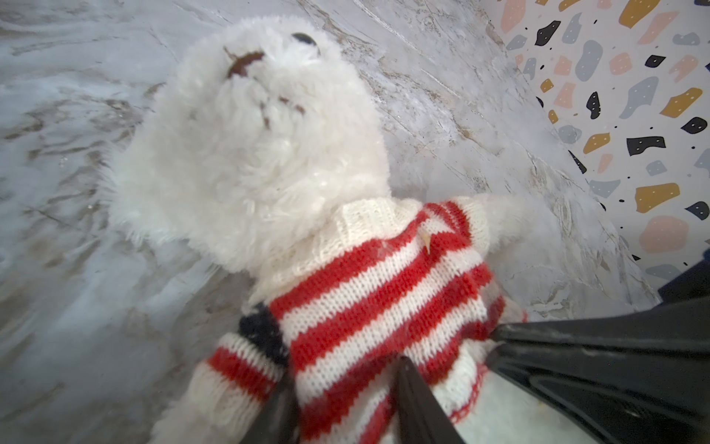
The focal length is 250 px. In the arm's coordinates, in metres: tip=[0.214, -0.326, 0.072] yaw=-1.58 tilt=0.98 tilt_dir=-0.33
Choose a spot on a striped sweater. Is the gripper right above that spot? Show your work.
Striped sweater: pixel (365, 307)
Spot straight below the gripper: (348, 378)
Offset right in the picture ~ -0.003 m
Offset up in the picture ~ 0.020 m
Picture right, in the arm's axes = (cos(yaw), sin(yaw)) = (cos(-1.58), sin(-1.58)) = (-0.009, -1.000)
Picture up, in the arm's axes = (-sin(yaw), cos(yaw)) = (1.000, -0.009)
Move = offset right * picture right + offset up * picture up = -0.003 * (-0.009, -1.000) + 0.020 * (1.000, -0.009) = (0.020, 0.003) m
New position = tip + move = (0.214, -0.326) + (0.020, 0.003) = (0.234, -0.323) m
Length of the move = sqrt(0.020**2 + 0.003**2) = 0.02022 m
Lined up (within 0.02 m)? 0.02022 >= 0.02, so no
